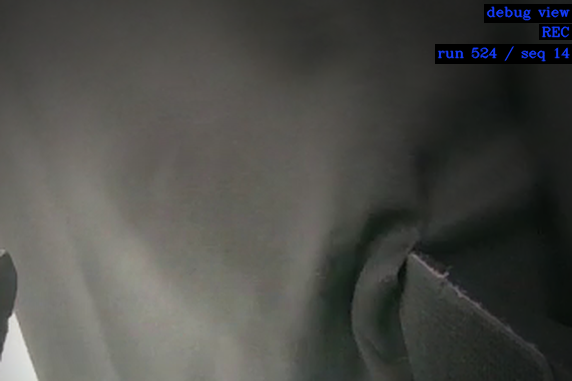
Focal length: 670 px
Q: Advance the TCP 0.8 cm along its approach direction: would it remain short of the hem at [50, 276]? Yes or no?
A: Yes
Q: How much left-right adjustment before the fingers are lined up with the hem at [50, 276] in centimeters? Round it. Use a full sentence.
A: Measured left/right from the fingertips, the hem at [50, 276] sits 4 cm to the left.
